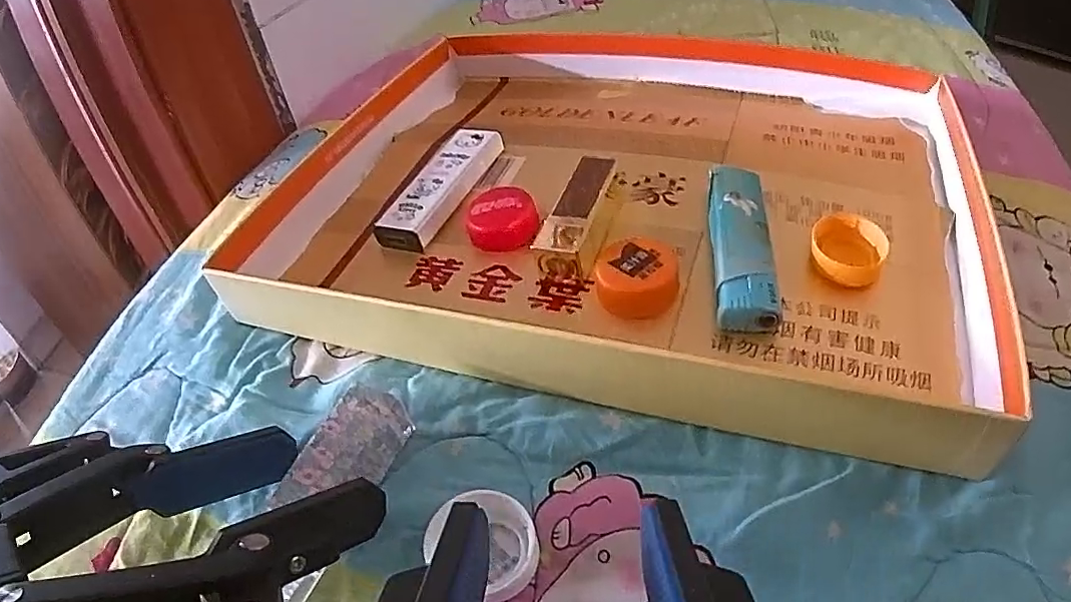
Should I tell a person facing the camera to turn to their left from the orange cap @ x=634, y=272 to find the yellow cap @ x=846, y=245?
yes
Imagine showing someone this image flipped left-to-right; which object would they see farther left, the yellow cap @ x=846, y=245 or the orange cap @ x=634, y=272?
the yellow cap
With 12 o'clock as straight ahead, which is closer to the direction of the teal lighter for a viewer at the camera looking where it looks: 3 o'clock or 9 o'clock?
3 o'clock
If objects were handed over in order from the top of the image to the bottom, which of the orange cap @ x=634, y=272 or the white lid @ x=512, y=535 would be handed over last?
the white lid
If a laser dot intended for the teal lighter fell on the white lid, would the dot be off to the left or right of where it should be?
left
